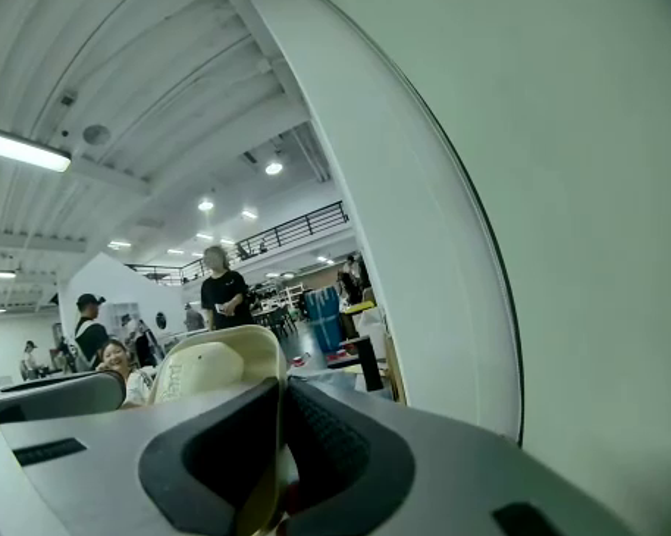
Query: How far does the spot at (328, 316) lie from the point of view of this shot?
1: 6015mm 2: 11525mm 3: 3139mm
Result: 3
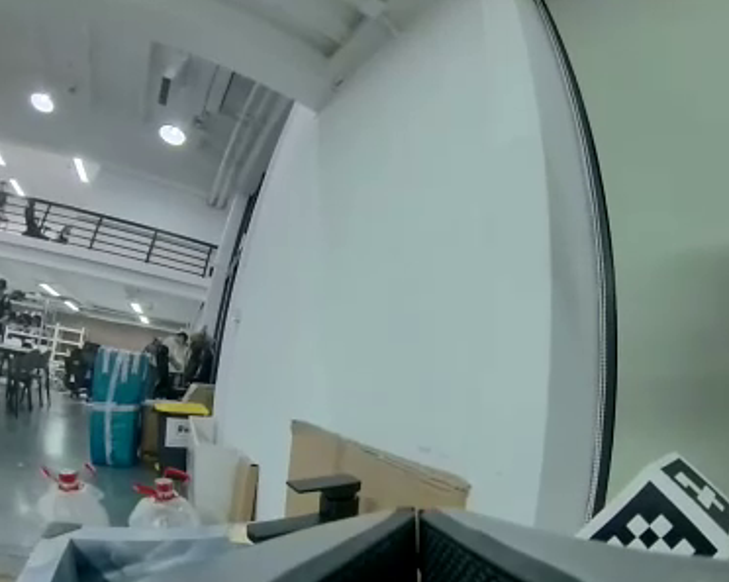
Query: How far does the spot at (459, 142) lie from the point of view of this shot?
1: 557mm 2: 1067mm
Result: 1
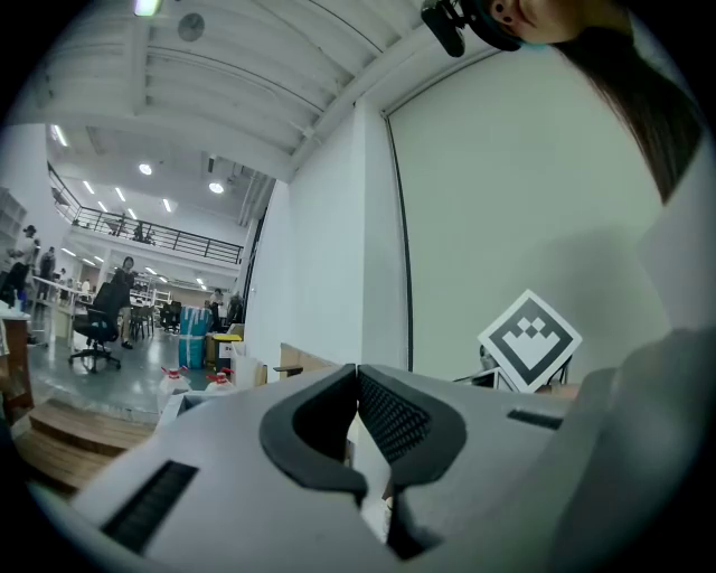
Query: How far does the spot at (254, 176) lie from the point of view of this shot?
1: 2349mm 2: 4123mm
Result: 2
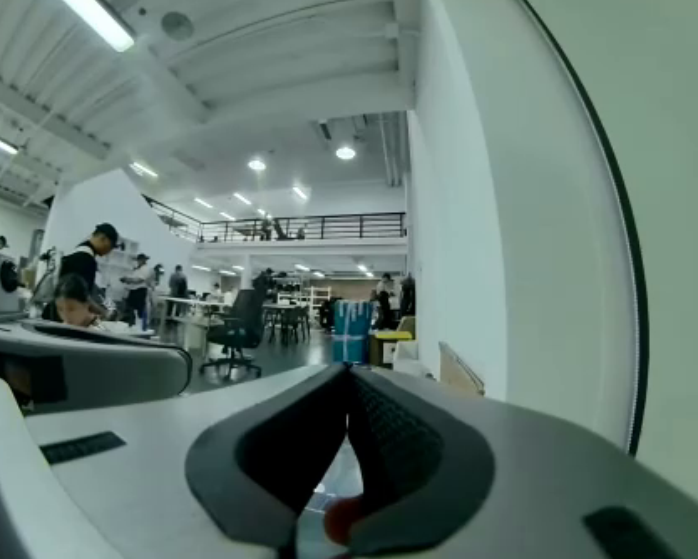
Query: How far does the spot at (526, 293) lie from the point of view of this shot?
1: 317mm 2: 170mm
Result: 1
